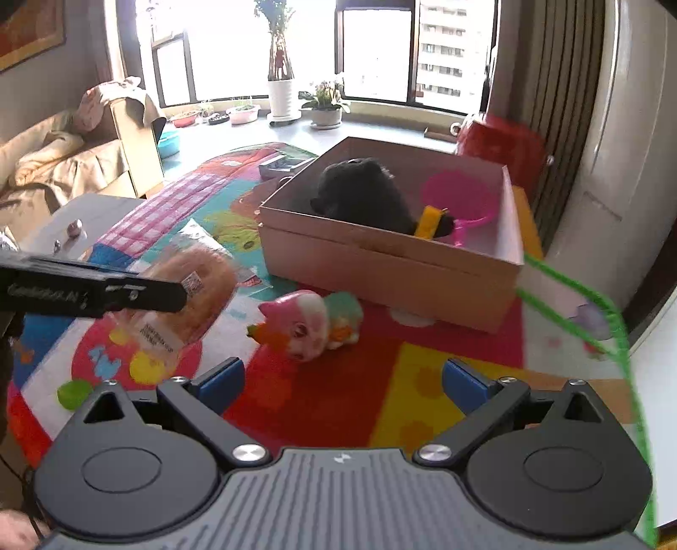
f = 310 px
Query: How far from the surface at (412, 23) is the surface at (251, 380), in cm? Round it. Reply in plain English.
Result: From the surface at (251, 380) to the surface at (412, 23) it is 304 cm.
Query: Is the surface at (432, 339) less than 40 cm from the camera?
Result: Yes.
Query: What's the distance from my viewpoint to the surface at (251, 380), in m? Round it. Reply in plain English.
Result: The surface at (251, 380) lies at roughly 0.20 m from the camera.
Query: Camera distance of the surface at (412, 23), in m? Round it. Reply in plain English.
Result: The range from the camera to the surface at (412, 23) is 1.99 m.
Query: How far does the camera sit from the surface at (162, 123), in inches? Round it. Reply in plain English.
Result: In camera coordinates, the surface at (162, 123) has a depth of 55 in.
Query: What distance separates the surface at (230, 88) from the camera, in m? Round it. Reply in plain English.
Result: Measured from the camera, the surface at (230, 88) is 2.98 m away.
